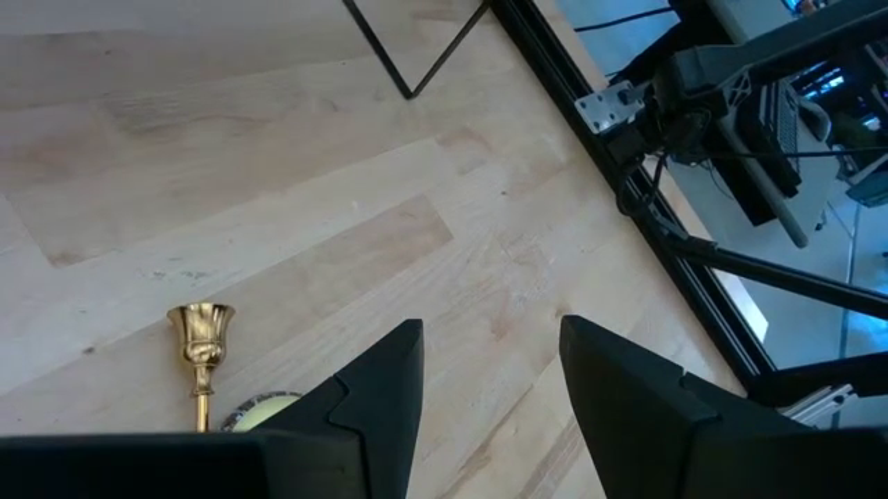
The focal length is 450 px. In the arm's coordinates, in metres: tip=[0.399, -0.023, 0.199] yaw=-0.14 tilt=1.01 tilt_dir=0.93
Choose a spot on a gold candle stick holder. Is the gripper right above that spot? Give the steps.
Gold candle stick holder: at (199, 319)
Where the gripper would land: (251, 421)
Offset right in the picture ≈ -0.043 m
Offset up in the picture ≈ 0.044 m
Picture right, in the arm's axes = (cos(yaw), sin(yaw)) = (cos(-0.14), sin(-0.14)) = (0.990, -0.140)
Picture up, in the arm's axes = (-sin(yaw), cos(yaw)) = (0.140, 0.990)
Move = offset right × picture right + offset up × picture up = -0.043 × (0.990, -0.140) + 0.044 × (0.140, 0.990) = (-0.036, 0.050) m
Goal = tip + move = (0.399, -0.023) + (-0.036, 0.050) = (0.363, 0.027) m
Distance to move = √((-0.036)² + 0.050²) = 0.062 m
Lined up (within 0.02 m)? 0.062 ≥ 0.02, so no
